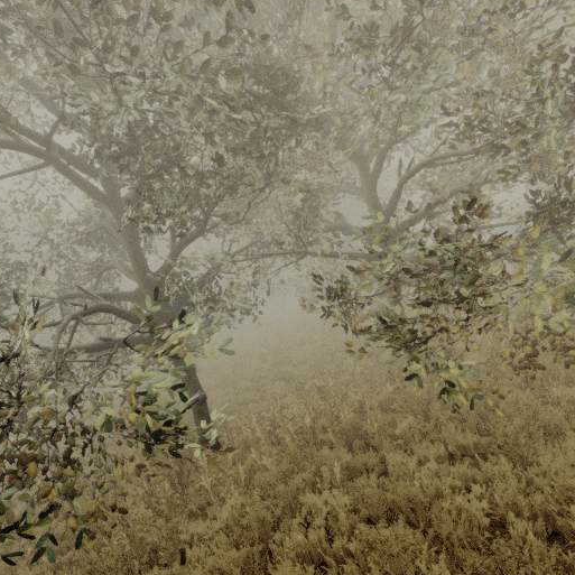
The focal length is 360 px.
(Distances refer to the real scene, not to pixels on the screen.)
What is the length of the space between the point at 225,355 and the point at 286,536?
704 inches

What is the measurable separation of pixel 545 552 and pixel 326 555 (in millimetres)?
2379

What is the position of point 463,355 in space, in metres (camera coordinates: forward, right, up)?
(5.49, 2.64, -1.06)

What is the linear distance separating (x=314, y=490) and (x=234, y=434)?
101 inches

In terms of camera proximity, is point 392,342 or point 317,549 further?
point 392,342

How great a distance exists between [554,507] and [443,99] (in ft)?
17.7

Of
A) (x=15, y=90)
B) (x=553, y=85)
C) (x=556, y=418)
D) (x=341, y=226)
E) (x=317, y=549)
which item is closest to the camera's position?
(x=317, y=549)

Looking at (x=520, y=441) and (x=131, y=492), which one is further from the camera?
(x=131, y=492)

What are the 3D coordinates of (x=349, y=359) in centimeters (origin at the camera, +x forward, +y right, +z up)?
(1171, 199, -240)

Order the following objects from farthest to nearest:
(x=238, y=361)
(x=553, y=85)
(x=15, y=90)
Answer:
(x=238, y=361) > (x=15, y=90) > (x=553, y=85)

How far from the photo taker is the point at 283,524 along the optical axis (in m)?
4.73

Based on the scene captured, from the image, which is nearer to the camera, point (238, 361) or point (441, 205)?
point (441, 205)

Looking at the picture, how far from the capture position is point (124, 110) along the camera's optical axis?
601 centimetres

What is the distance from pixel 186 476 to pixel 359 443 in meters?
3.47

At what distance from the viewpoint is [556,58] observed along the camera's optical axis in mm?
4442

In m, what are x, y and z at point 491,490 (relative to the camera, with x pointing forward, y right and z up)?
(4.25, 2.44, -2.45)

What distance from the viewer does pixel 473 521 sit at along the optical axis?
3929mm

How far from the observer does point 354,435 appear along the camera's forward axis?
22.5 feet

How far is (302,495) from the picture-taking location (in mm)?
4916

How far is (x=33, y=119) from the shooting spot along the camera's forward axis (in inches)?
405

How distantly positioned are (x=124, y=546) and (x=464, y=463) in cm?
519

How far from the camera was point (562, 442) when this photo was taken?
15.9 feet

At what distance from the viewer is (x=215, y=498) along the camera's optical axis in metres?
5.96
